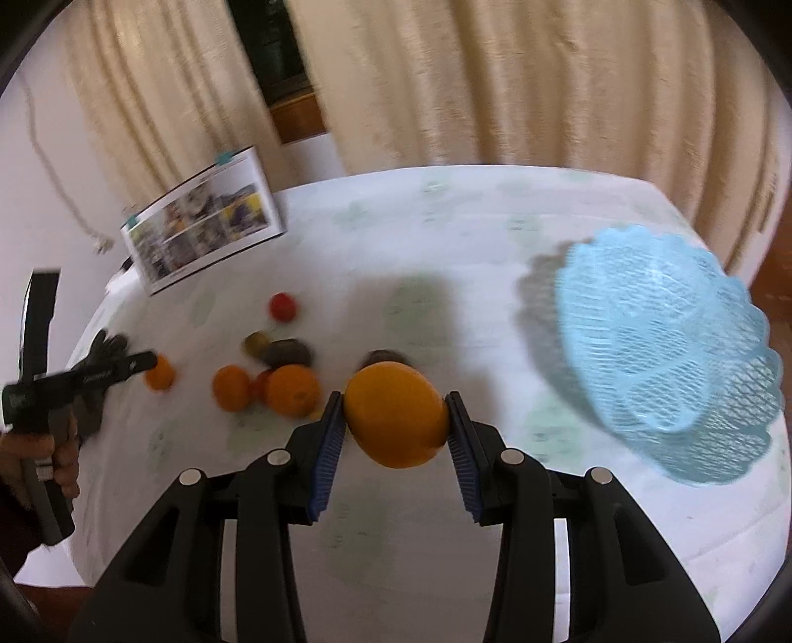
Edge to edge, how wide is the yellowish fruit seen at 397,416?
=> 4.2 centimetres.
